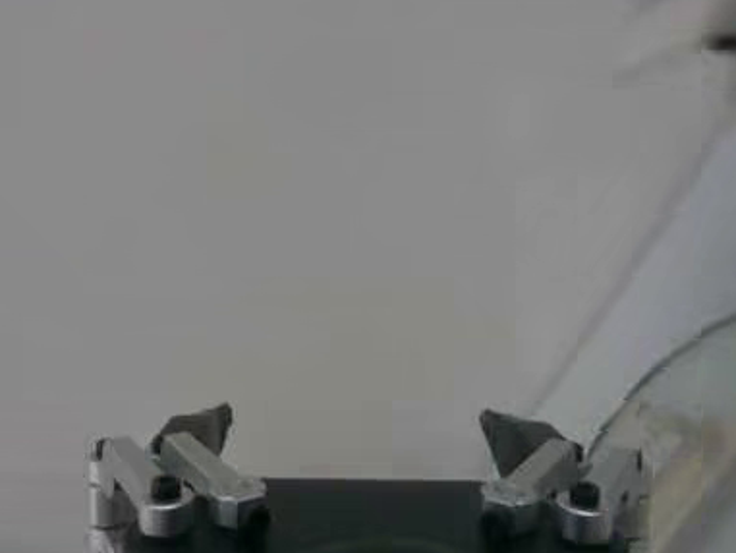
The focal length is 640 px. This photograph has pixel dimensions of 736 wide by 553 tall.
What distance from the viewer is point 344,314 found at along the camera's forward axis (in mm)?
626

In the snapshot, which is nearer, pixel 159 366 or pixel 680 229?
pixel 680 229

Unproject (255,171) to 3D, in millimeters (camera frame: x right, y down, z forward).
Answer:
(-108, -101, 603)

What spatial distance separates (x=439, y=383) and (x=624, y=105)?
1.022 feet

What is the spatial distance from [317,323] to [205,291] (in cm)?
11.6

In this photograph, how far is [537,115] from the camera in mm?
589

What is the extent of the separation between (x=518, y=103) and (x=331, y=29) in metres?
0.18

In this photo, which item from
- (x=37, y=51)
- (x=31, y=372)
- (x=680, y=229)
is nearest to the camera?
(x=680, y=229)

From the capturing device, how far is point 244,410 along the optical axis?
2.118ft

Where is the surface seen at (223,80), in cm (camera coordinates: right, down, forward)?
(-13.7, -18.4, 58.5)

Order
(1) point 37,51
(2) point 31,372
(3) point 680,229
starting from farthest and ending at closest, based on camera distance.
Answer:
(2) point 31,372
(1) point 37,51
(3) point 680,229

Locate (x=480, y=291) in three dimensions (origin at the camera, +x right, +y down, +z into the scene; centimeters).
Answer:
(10.6, 1.4, 61.8)

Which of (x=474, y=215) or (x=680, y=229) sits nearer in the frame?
(x=680, y=229)

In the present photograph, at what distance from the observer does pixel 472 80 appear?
585 mm

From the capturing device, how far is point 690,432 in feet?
1.16

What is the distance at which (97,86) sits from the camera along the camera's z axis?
58.5cm

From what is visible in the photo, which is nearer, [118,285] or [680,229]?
[680,229]

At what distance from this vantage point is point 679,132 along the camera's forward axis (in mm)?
588

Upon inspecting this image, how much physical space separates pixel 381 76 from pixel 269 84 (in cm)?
10.5

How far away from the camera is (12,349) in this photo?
0.64 meters

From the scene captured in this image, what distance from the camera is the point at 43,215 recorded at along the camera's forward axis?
61.1 cm

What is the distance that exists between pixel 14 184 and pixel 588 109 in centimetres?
55.1

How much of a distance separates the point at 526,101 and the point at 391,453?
1.198 ft
